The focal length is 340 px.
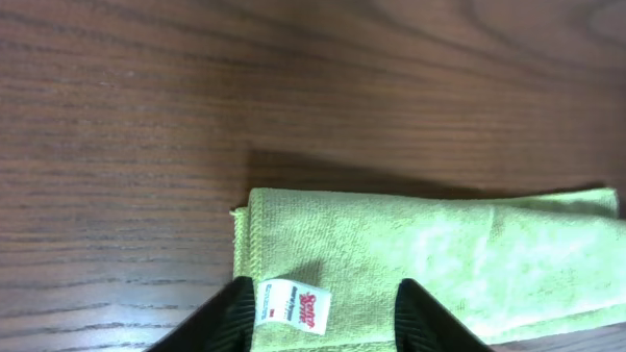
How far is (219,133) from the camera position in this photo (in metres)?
0.178

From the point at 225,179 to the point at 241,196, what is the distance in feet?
0.039

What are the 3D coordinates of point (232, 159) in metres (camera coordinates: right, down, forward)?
(-0.042, -0.009, 0.181)

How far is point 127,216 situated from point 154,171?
0.083 ft

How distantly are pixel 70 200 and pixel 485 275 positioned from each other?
226 millimetres

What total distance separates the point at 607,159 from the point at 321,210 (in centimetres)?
25.2

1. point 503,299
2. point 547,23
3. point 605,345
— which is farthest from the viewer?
point 605,345

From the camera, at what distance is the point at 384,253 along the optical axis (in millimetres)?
179

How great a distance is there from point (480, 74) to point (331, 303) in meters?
0.177

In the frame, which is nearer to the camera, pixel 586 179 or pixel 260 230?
pixel 260 230

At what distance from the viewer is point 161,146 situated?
0.171 metres

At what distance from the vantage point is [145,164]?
0.169 meters

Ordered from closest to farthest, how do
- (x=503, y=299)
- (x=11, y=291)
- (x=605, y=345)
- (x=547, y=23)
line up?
(x=11, y=291)
(x=503, y=299)
(x=547, y=23)
(x=605, y=345)

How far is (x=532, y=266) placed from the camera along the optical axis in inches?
8.27

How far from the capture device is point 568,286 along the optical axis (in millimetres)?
218

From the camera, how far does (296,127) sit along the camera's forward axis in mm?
190

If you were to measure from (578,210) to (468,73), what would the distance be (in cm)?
13.5

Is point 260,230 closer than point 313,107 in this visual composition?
Yes

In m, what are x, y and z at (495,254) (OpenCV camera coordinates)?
(0.111, 0.048, 0.202)

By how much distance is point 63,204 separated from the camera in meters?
0.160

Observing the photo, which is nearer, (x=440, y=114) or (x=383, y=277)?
(x=383, y=277)

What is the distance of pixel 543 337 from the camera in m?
0.246

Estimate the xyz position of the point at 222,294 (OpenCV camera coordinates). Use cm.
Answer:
(-2.1, 2.8, 8.0)
